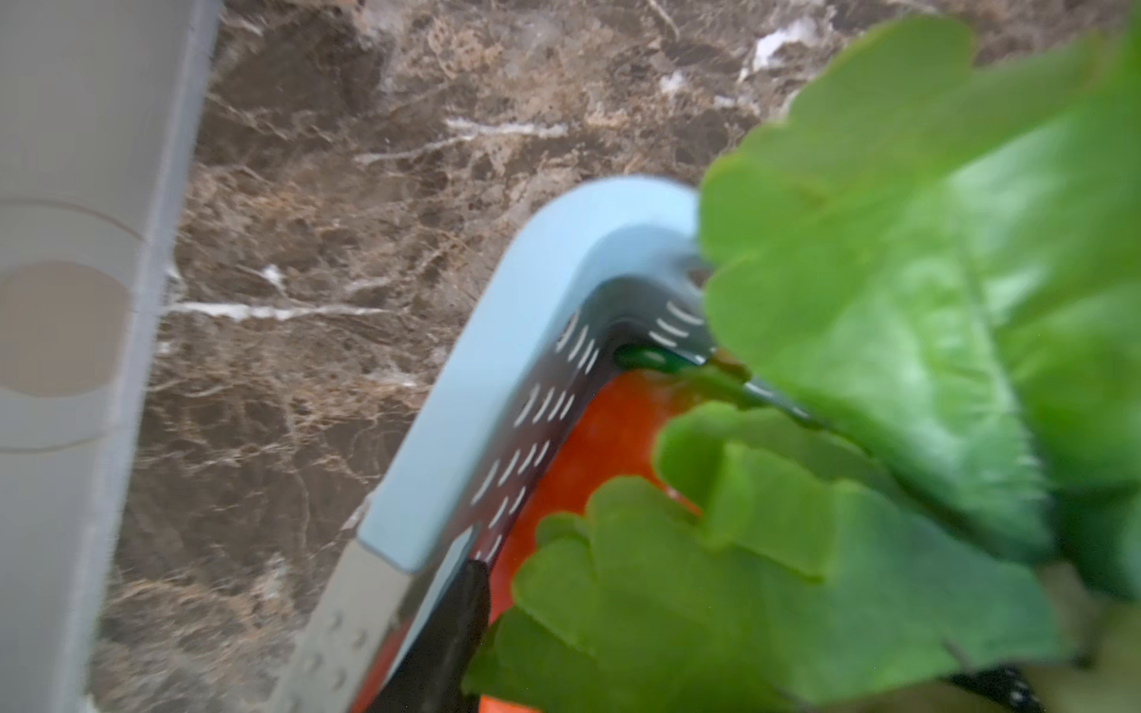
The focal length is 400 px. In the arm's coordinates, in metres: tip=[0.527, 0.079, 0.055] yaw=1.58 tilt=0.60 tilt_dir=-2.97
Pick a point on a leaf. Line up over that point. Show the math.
Leaf: pixel (1008, 273)
Spot straight below the gripper: (575, 532)
Error right in the picture ≈ 0.055 m
Error up in the picture ≈ 0.052 m
Picture right, in the arm's axes = (cos(yaw), sin(yaw)) = (cos(1.58), sin(1.58)) = (-0.009, 1.000)
Picture up, in the arm's axes = (-sin(yaw), cos(yaw)) = (-1.000, -0.009)
Move = error right · picture right + error up · picture up = 0.055 · (-0.009, 1.000) + 0.052 · (-1.000, -0.009) = (-0.052, 0.055) m
Target = tip + move = (0.527, 0.079) + (-0.052, 0.055) = (0.475, 0.134) m
Length of the move = √((-0.052)² + 0.055²) = 0.076 m
Lined up to begin with (within 0.02 m)? 0.076 ≥ 0.02, so no
